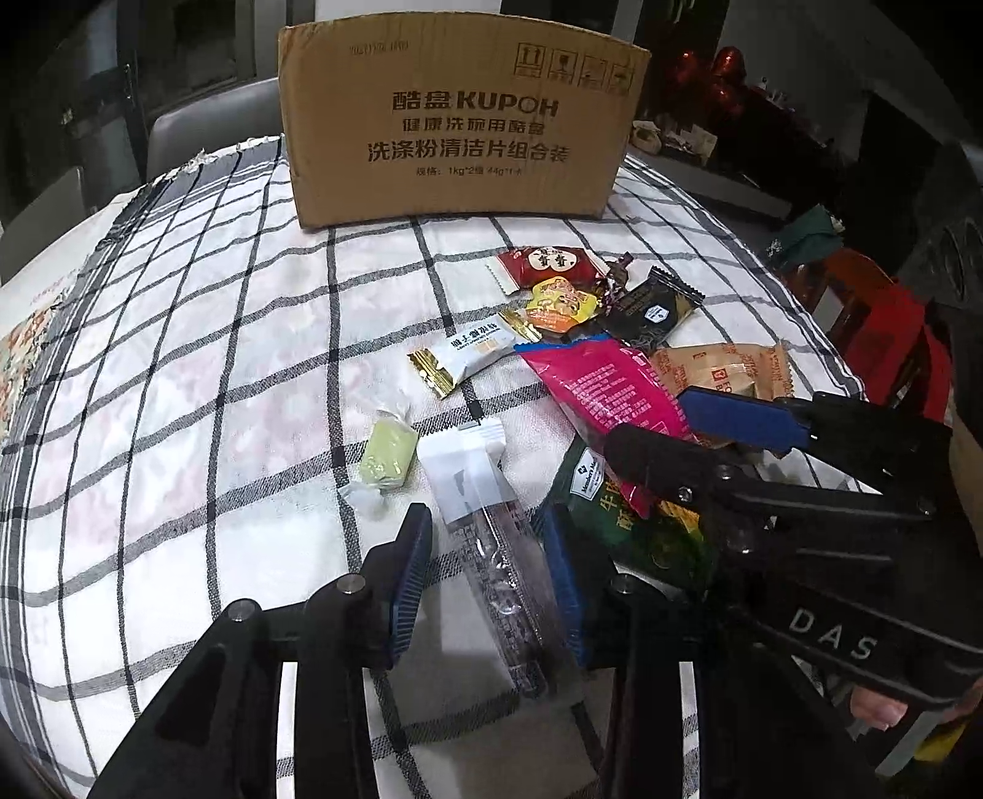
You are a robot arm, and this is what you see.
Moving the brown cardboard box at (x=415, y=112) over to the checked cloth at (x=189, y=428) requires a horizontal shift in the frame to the left.
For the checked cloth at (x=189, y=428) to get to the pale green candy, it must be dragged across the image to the right.
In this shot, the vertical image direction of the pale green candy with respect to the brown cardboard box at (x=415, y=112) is down.
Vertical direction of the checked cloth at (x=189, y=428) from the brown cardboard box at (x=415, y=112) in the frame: down
